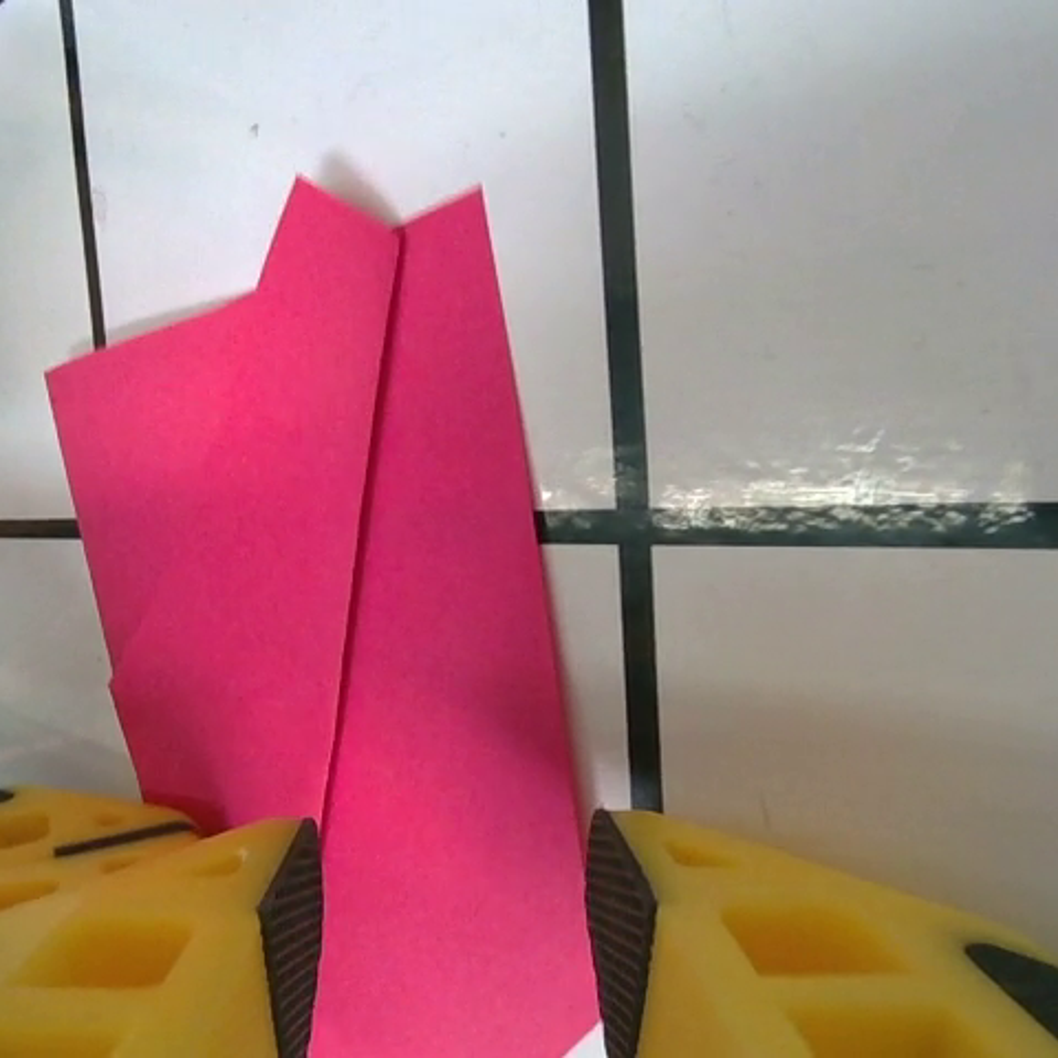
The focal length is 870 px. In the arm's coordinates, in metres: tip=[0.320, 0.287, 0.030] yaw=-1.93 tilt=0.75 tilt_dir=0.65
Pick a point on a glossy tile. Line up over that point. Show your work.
Glossy tile: at (889, 210)
Where the gripper would land: (542, 806)
Gap right in the picture: about 0.037 m
Gap up in the picture: about 0.063 m
Picture right, in the arm's axes = (cos(yaw), sin(yaw)) = (cos(-1.93), sin(-1.93)) = (-0.352, -0.936)
Picture up, in the arm's axes = (-sin(yaw), cos(yaw)) = (0.936, -0.352)
Move = gap right * picture right + gap up * picture up = 0.037 * (-0.352, -0.936) + 0.063 * (0.936, -0.352) = (0.046, -0.057) m
Target = tip + move = (0.320, 0.287) + (0.046, -0.057) = (0.366, 0.230) m
Distance to move = sqrt(0.046^2 + (-0.057)^2) = 0.073 m
Lined up to begin with (within 0.02 m)? 0.073 >= 0.02, so no
